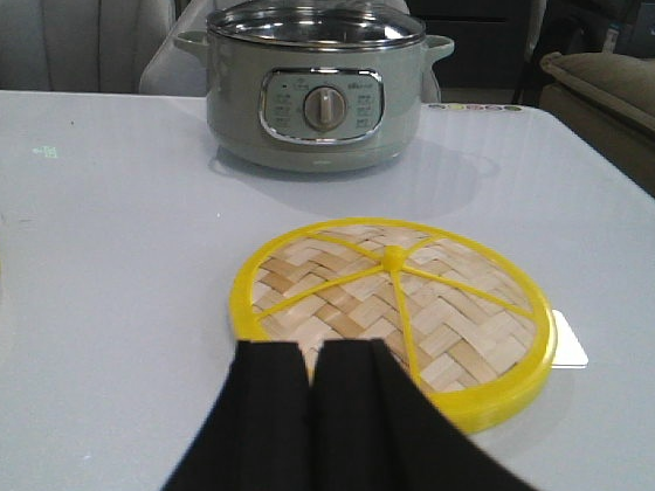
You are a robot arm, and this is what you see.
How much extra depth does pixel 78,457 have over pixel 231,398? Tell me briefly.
203 millimeters.

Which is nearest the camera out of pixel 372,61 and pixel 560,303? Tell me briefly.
pixel 560,303

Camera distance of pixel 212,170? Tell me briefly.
It's 621 millimeters away.

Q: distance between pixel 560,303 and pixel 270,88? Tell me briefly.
I get 315 millimeters.

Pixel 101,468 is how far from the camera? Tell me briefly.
Roughly 292 millimeters from the viewpoint.

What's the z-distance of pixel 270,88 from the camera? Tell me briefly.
The camera is 543 millimeters from pixel 270,88.

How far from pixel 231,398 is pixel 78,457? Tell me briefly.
Just about 246 millimeters.

